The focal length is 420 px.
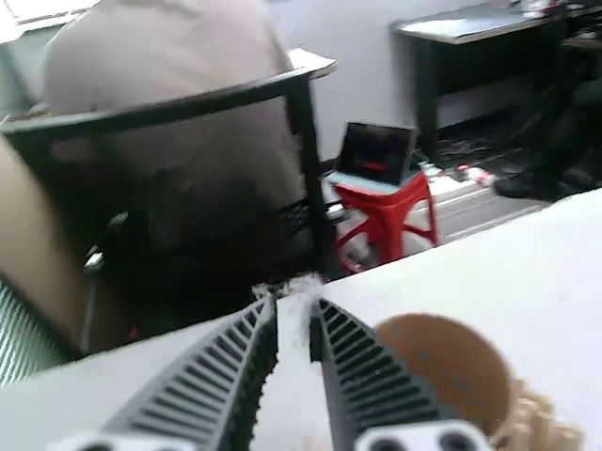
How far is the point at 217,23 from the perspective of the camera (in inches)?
26.81

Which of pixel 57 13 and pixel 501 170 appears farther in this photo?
pixel 501 170

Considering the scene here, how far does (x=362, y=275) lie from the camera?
1.747 feet

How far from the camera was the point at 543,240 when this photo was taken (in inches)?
21.26

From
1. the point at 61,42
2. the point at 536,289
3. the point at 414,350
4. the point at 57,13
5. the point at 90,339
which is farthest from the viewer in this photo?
the point at 57,13

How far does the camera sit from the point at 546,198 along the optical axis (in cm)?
184.2

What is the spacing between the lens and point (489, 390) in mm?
214

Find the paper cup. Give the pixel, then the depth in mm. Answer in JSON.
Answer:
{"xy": [442, 361], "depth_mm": 235}

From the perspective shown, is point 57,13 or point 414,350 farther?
point 57,13

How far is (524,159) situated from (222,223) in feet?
6.18

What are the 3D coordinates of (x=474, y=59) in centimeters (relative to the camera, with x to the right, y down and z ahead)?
(85.7, -82.9, 211.9)

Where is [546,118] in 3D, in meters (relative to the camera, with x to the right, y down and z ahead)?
(1.179, -0.518, 2.052)

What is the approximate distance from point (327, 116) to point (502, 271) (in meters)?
1.81

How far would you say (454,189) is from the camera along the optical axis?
2.02 meters

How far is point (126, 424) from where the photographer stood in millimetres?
81

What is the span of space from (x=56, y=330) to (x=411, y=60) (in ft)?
6.49

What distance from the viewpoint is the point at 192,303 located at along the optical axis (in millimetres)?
844

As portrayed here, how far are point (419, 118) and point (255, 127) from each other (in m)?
1.82
